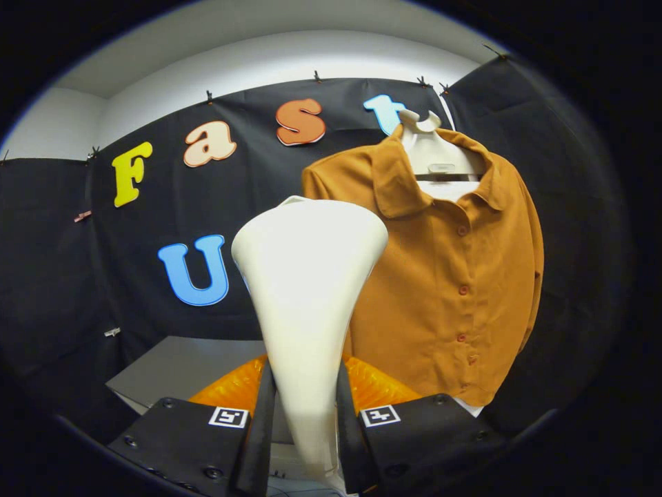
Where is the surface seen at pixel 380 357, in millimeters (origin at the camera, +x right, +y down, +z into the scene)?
(82, 192, 306)

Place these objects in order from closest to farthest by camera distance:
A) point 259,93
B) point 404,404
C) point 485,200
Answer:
point 404,404 → point 485,200 → point 259,93

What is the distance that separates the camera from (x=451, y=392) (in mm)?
301

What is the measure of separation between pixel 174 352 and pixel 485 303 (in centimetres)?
70.7

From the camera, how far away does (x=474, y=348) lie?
299 mm

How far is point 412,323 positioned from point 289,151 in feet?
2.58

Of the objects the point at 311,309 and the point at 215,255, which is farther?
the point at 215,255

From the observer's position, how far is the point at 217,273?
0.80m

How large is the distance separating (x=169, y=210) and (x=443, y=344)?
3.368 feet

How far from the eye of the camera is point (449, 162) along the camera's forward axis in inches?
11.49

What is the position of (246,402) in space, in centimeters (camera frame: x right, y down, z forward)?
(-3.5, 7.9, 7.2)

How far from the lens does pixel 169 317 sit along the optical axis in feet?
2.62

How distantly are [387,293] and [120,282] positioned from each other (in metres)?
1.20

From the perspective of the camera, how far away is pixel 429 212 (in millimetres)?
288

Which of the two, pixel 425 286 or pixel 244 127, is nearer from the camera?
pixel 425 286

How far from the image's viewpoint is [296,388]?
9.7 cm

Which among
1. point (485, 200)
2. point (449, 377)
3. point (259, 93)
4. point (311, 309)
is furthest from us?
point (259, 93)

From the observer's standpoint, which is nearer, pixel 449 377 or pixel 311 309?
pixel 311 309

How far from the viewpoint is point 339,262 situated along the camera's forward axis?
0.421ft

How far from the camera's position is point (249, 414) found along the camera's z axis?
60mm

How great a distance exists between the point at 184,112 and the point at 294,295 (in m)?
1.15

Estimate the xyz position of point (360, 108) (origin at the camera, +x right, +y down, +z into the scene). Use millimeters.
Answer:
(149, -690, 791)

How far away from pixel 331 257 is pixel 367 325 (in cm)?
22.0
